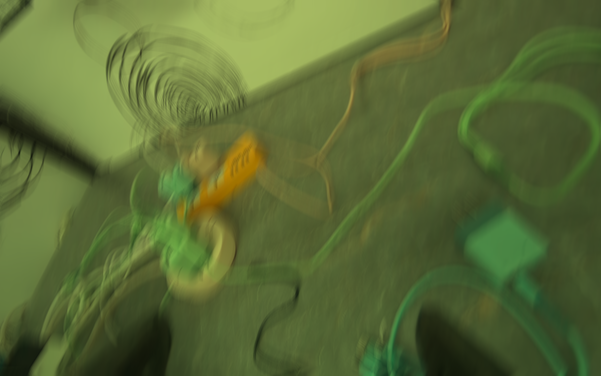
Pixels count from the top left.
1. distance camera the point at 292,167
0.352 metres
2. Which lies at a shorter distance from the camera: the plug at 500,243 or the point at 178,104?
the plug at 500,243
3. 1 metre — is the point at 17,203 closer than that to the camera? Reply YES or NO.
YES
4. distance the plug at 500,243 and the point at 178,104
0.635 metres
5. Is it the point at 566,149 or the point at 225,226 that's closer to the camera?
the point at 566,149
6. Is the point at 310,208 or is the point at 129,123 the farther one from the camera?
the point at 129,123
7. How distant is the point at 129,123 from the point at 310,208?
0.590 metres
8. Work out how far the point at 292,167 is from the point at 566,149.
0.270 metres
